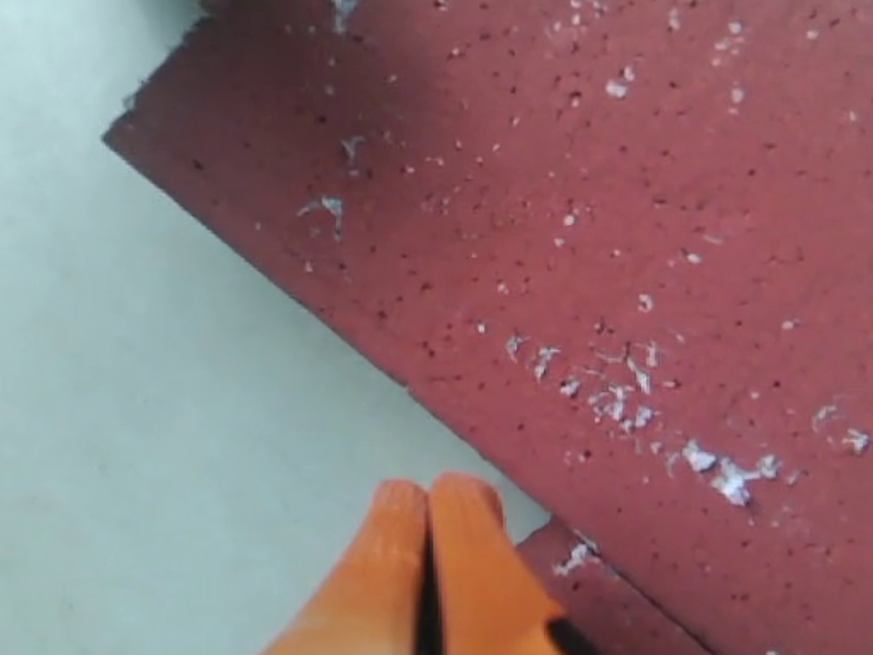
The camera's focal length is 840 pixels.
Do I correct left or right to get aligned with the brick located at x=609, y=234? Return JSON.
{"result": "right"}
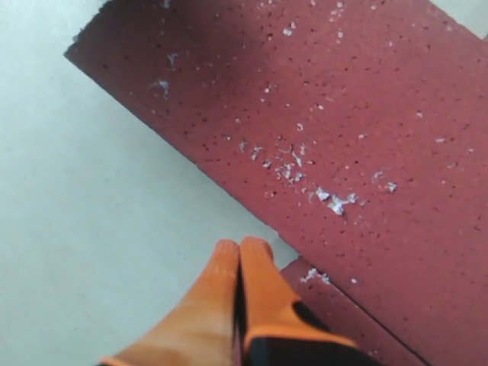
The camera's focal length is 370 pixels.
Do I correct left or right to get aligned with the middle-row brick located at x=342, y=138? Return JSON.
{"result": "right"}
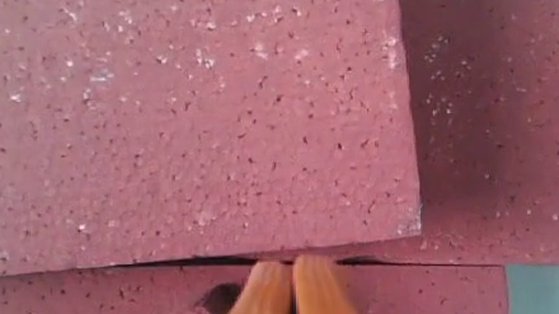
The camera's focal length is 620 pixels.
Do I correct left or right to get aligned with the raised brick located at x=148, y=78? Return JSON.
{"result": "left"}
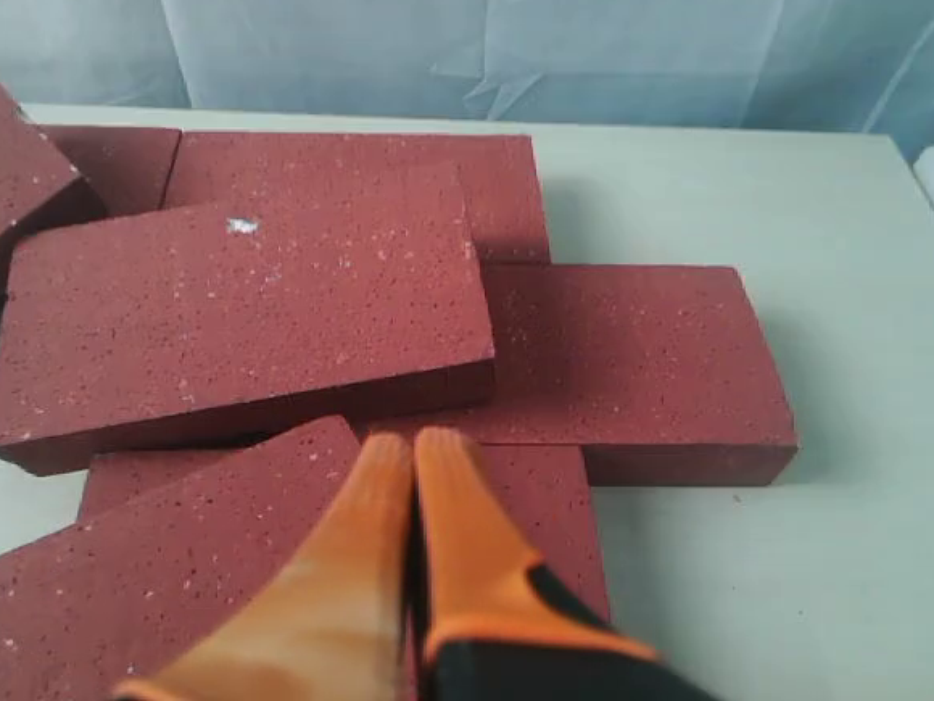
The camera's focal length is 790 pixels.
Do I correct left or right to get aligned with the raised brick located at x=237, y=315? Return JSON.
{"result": "left"}
